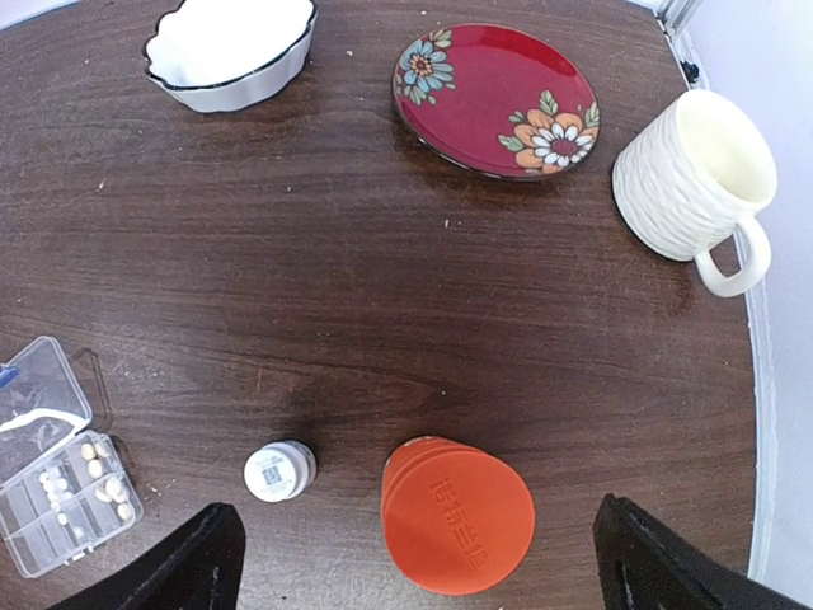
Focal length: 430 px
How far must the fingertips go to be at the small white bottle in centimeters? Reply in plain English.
I estimate 11.0 cm.

